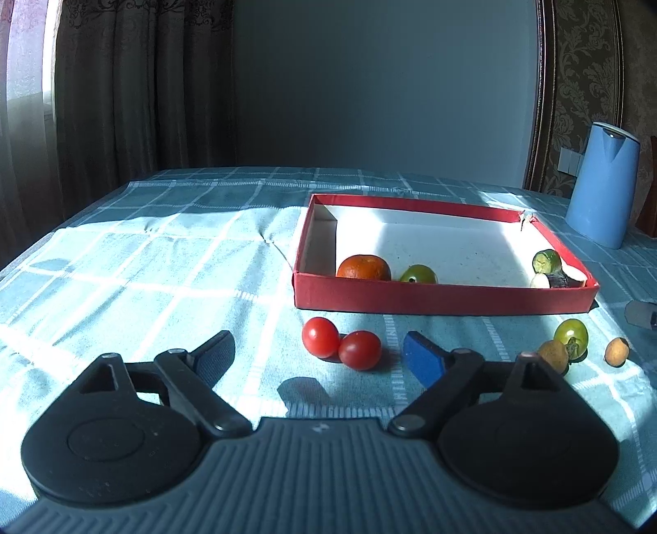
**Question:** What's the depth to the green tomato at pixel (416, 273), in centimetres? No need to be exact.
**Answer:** I'd estimate 24 cm.

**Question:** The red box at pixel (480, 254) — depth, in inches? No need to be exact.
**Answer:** 13 in, roughly.

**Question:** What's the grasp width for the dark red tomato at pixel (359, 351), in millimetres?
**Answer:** Somewhere near 27 mm.

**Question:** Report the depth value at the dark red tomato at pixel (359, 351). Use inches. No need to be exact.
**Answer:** Depth: 7 in.

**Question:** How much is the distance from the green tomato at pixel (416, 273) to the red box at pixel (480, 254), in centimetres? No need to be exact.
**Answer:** approx 15 cm

